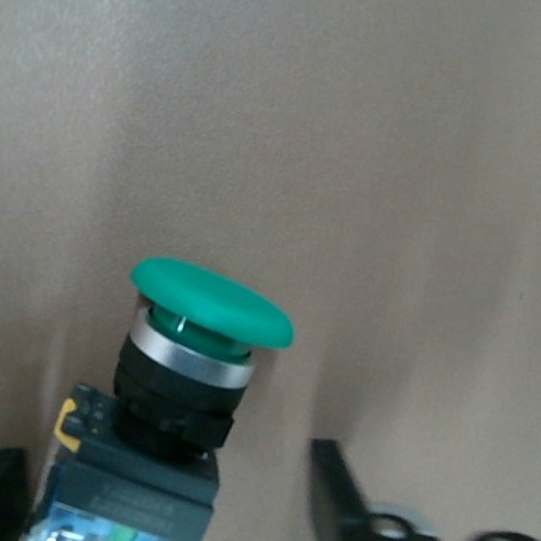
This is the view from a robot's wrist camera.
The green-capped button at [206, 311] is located 6.4 centimetres from the end effector's fingertips.
